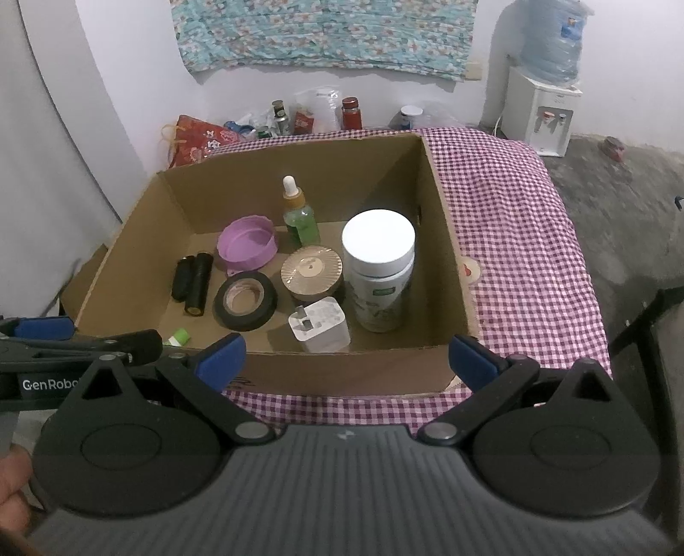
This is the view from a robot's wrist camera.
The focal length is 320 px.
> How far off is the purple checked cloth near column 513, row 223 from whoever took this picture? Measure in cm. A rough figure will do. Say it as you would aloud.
thirty-eight centimetres
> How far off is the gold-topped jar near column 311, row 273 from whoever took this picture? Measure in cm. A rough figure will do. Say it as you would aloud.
thirty-one centimetres
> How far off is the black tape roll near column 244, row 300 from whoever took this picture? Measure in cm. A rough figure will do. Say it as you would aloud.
thirty-four centimetres
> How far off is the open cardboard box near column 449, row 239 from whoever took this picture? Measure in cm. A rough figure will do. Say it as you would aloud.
twenty-three centimetres
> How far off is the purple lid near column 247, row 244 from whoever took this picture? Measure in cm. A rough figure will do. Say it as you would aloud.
thirty-nine centimetres
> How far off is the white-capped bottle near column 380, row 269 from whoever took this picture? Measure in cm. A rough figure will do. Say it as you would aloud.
twenty-two centimetres
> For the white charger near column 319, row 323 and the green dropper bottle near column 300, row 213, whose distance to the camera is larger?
the green dropper bottle
